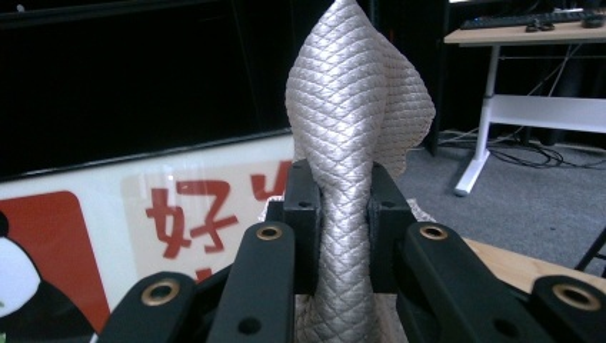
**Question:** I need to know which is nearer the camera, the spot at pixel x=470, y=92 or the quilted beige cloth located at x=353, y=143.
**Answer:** The quilted beige cloth located at x=353, y=143 is closer to the camera.

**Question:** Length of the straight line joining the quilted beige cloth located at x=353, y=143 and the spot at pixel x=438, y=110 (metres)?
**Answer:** Roughly 1.598 metres.

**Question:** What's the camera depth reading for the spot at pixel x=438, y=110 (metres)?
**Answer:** Somewhere near 1.519 metres.

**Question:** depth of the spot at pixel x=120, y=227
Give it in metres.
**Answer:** 0.170 metres, roughly.

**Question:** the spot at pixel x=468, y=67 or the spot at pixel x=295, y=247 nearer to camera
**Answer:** It looks like the spot at pixel x=295, y=247 is nearer.

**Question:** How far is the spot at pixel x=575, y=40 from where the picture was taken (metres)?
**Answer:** 0.971 metres, roughly.

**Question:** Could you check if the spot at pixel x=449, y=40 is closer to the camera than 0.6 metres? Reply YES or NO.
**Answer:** NO.

